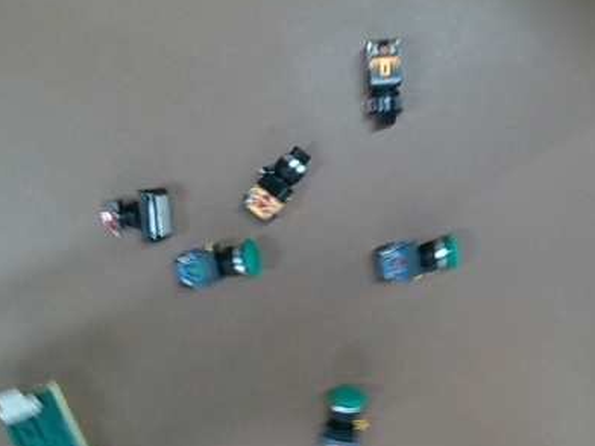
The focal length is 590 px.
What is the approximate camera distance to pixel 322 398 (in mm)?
631

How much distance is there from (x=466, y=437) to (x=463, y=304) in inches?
6.17

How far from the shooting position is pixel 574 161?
58.4 cm

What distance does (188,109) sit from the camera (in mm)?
602

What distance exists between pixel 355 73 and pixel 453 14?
110mm

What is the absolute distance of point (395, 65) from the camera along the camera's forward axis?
1.816 feet

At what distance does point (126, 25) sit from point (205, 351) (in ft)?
1.089

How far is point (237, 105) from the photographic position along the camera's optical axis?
599 mm

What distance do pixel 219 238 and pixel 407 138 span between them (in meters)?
0.217

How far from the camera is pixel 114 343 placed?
2.087ft

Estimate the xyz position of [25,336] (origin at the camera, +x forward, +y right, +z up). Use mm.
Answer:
(641, -285, -120)

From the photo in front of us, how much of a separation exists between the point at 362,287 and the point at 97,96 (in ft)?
1.055

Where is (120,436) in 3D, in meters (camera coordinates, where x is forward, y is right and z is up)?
(0.649, -0.193, -0.235)

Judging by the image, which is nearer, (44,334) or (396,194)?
(396,194)

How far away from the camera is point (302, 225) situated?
60.9cm

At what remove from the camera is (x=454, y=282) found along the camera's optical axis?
60.7 centimetres

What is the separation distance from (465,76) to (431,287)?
216 millimetres

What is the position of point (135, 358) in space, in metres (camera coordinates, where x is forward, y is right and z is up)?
(0.637, -0.171, -0.146)

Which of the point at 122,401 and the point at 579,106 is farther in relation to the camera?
the point at 122,401

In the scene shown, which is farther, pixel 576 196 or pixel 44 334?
pixel 44 334

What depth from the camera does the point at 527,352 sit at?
2.006 feet
